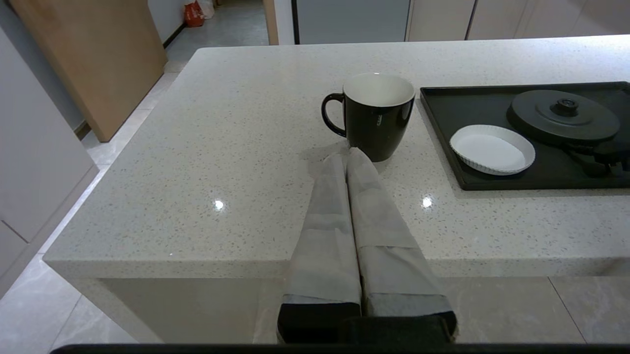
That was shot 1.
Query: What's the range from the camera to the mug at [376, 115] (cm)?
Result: 38.7
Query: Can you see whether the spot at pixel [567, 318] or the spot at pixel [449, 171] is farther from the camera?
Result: spot at pixel [567, 318]
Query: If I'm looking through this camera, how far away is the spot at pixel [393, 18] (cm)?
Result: 188.0
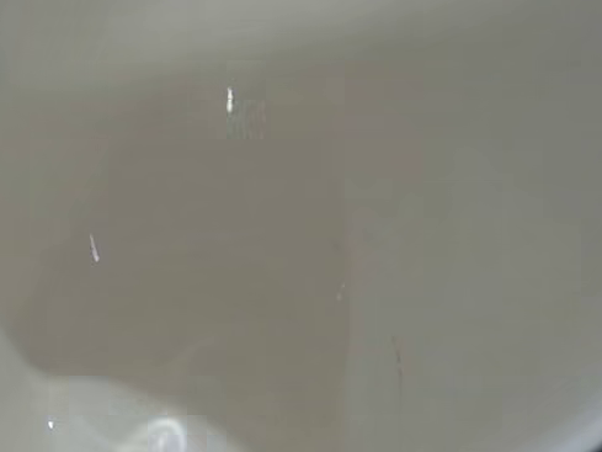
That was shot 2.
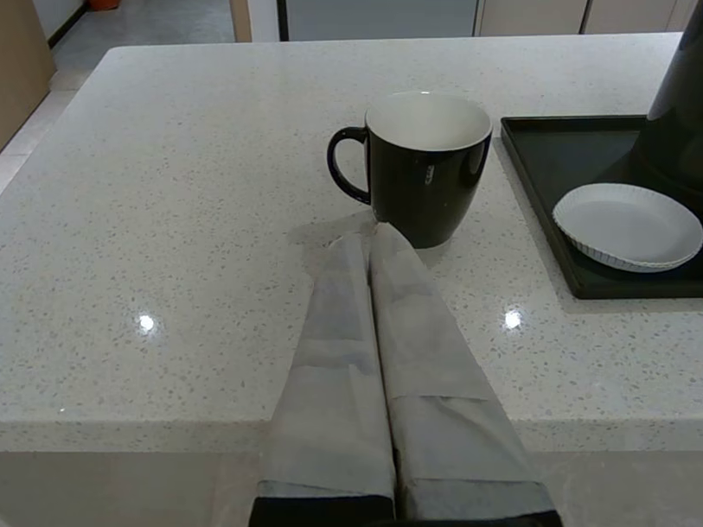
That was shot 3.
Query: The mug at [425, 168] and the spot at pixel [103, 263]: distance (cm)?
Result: 26.4
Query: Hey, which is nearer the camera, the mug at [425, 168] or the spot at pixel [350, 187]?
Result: mug at [425, 168]
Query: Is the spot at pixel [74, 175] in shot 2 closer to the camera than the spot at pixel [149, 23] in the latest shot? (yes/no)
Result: Yes
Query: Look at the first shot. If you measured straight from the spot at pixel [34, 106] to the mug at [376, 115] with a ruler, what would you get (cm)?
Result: 173.8
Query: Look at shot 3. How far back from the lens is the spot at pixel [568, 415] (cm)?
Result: 34.7
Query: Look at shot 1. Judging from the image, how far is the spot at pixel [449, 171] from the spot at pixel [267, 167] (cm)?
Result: 25.3
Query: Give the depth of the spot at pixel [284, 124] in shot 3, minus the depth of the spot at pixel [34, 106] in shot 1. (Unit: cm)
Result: -81.3
